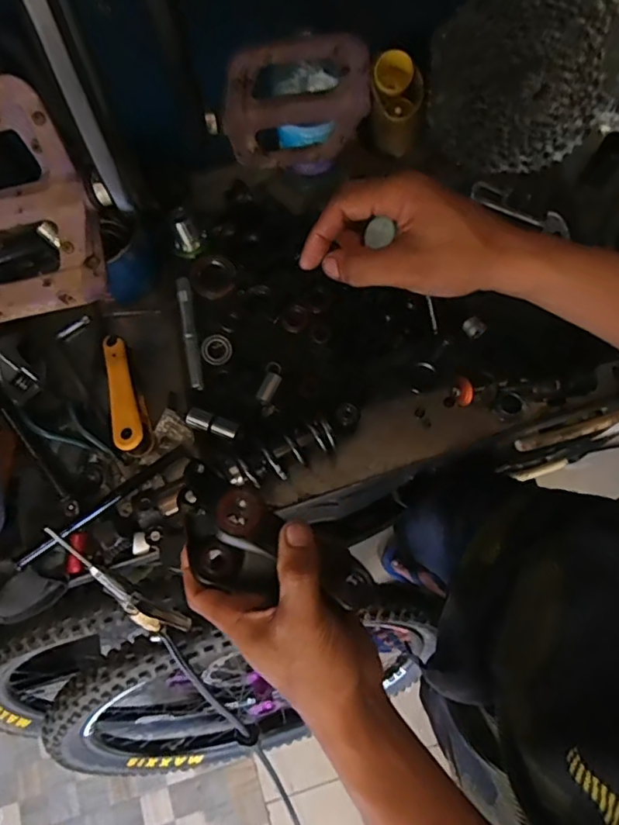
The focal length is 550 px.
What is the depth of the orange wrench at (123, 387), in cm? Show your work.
Edges: (118, 337), (129, 452)
Physical span across the line of sight ≈ 11.9 cm
Span in the image = √((129 - 118)² + (452 - 337)²) = 116 px
Distance from the camera = focal length · physical span / span in the image = 550 · 11.9 / 116 = 56.4 cm
